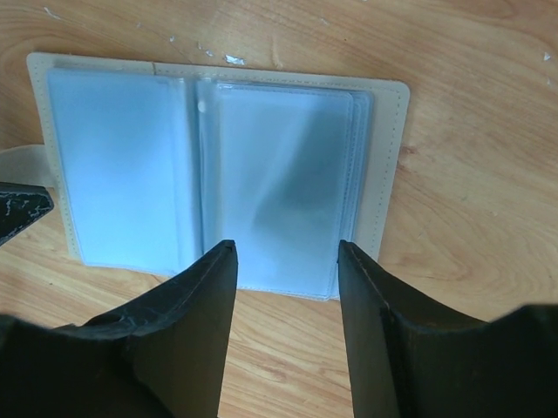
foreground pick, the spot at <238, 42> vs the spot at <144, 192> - the spot at <238, 42>
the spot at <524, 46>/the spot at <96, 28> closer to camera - the spot at <524, 46>
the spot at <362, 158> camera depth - 0.155 metres
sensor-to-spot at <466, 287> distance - 0.174 metres
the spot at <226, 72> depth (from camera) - 0.150 metres
